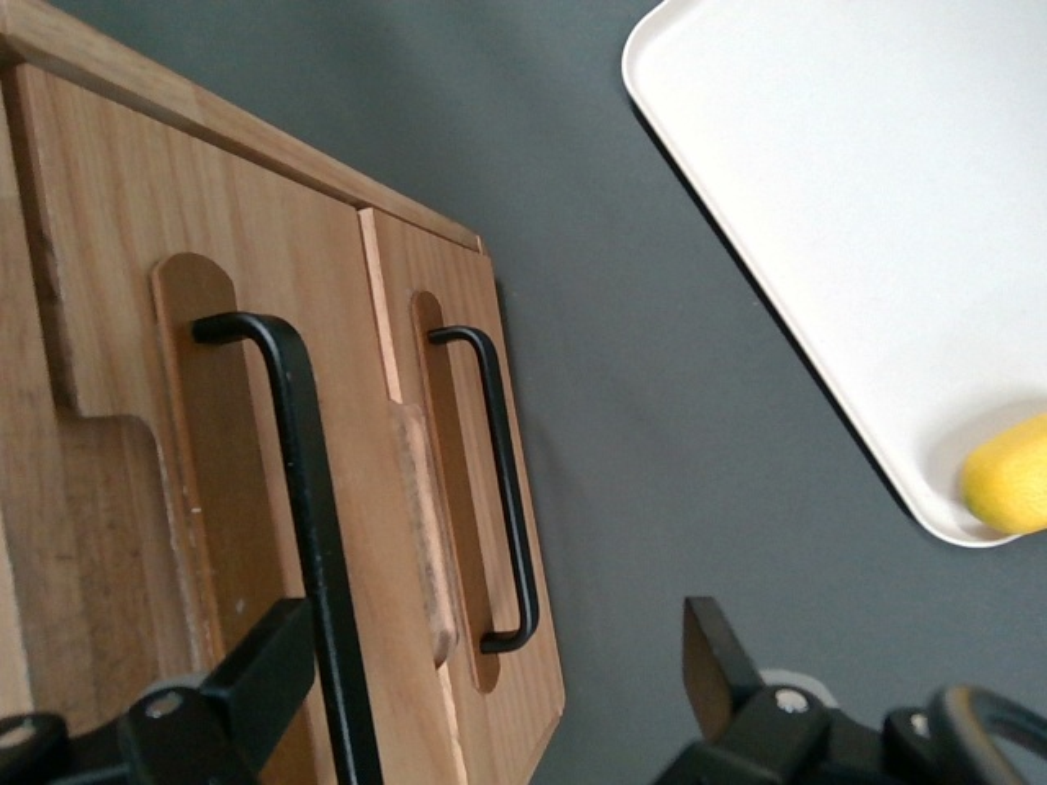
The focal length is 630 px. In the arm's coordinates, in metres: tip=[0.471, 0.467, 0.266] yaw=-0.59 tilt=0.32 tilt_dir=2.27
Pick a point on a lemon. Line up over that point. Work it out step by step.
Lemon: at (1005, 470)
Where the gripper would land: (649, 453)
Offset right in the picture ≈ 0.190 m
Offset up in the picture ≈ 0.002 m
Picture right, in the arm's axes = (cos(yaw), sin(yaw)) = (cos(-0.59), sin(-0.59)) = (0.831, -0.556)
Picture up, in the arm's axes = (-sin(yaw), cos(yaw)) = (0.556, 0.831)
Move = offset right × picture right + offset up × picture up = 0.190 × (0.831, -0.556) + 0.002 × (0.556, 0.831) = (0.159, -0.104) m
Goal = tip + move = (0.471, 0.467) + (0.159, -0.104) = (0.630, 0.363) m
Distance to move = √(0.159² + (-0.104)²) = 0.190 m
Already lined up (within 0.02 m)? 0.190 ≥ 0.02, so no
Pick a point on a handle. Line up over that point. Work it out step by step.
Handle: at (496, 641)
Where the gripper would land: (649, 453)
Offset right in the picture ≈ -0.061 m
Offset up in the picture ≈ -0.080 m
Picture right, in the arm's axes = (cos(yaw), sin(yaw)) = (cos(-0.59), sin(-0.59)) = (0.831, -0.556)
Picture up, in the arm's axes = (-sin(yaw), cos(yaw)) = (0.556, 0.831)
Move = offset right × picture right + offset up × picture up = -0.061 × (0.831, -0.556) + (-0.080) × (0.556, 0.831) = (-0.095, -0.033) m
Goal = tip + move = (0.471, 0.467) + (-0.095, -0.033) = (0.376, 0.434) m
Distance to move = √((-0.095)² + (-0.033)²) = 0.101 m
Already lined up (within 0.02 m)? 0.101 ≥ 0.02, so no
